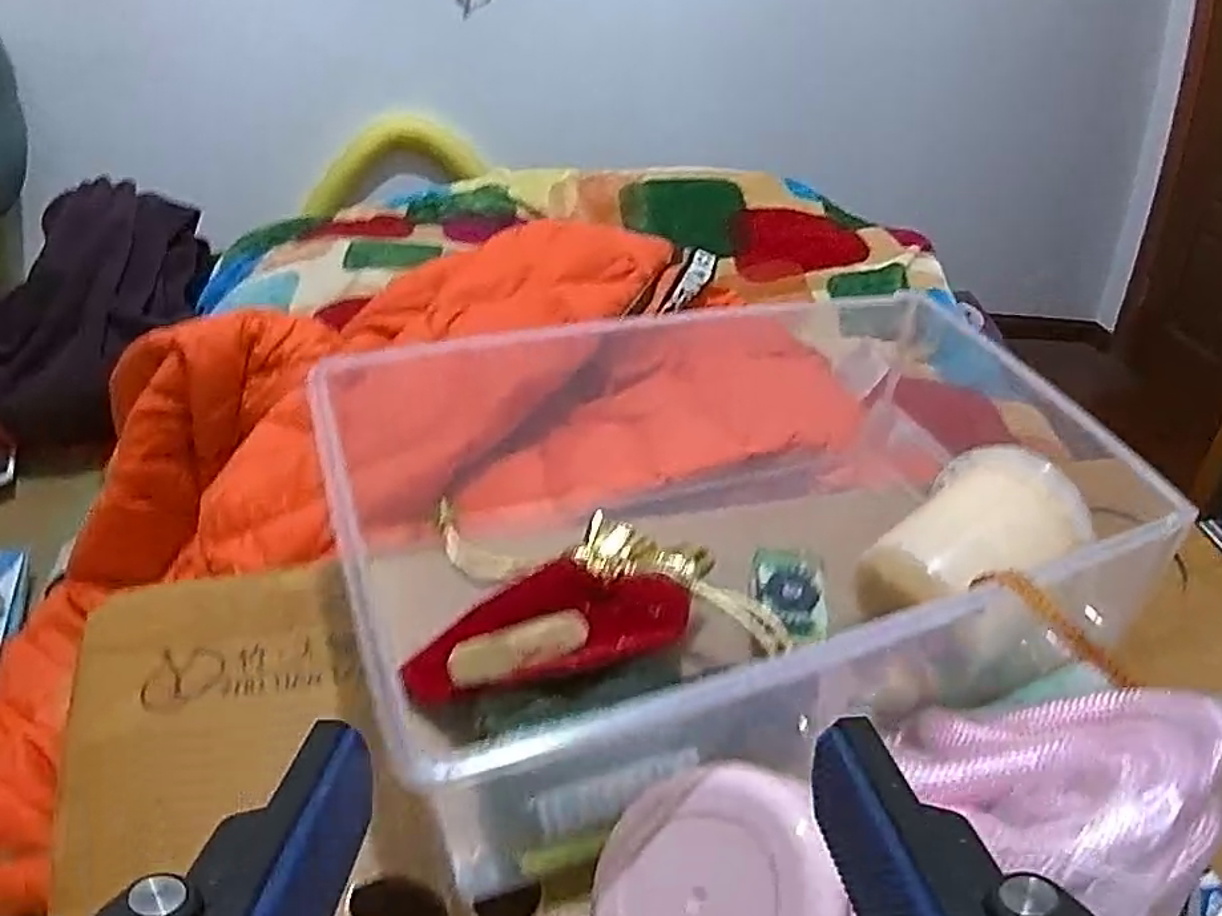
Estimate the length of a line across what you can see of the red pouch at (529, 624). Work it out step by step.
True span ≈ 8.3 cm
Opposite edges: (426, 647), (687, 591)
Span in pixels = sqrt((687 - 426)^2 + (647 - 591)^2) = 267 px
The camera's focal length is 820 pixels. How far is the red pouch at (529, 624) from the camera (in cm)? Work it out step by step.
Distance = focal length * true span / span in pixels = 820 * 8.3 / 267 = 25.5 cm
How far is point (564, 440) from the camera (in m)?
0.307
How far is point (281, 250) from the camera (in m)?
0.895
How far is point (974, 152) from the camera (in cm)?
188.7
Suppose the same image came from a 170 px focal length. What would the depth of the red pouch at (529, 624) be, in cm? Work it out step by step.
Distance = focal length * true span / span in pixels = 170 * 8.3 / 267 = 5.3 cm
